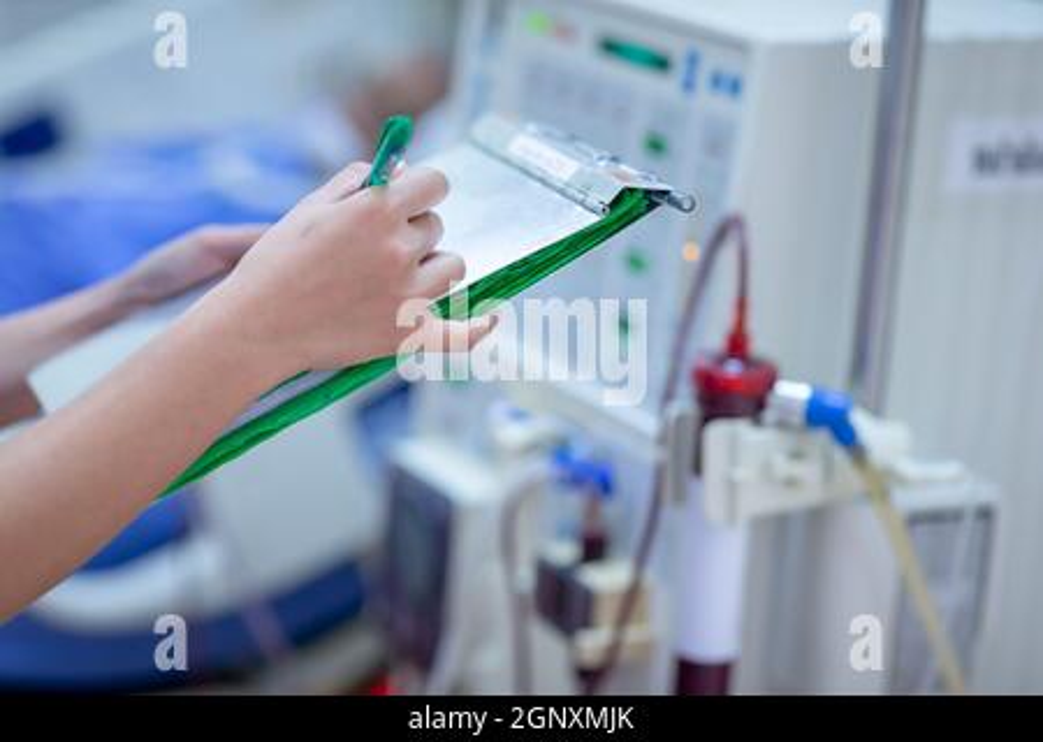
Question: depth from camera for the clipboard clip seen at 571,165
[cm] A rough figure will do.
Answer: 136 centimeters.

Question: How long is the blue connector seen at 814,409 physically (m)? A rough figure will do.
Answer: 0.06 meters.

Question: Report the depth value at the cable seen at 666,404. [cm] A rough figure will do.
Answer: 161 centimeters.

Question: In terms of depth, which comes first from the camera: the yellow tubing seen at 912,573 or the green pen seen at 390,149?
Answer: The green pen.

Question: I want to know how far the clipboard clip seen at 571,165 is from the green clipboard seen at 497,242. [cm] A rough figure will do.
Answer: 8 centimeters.

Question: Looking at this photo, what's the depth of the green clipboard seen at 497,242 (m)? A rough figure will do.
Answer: 1.31 meters.

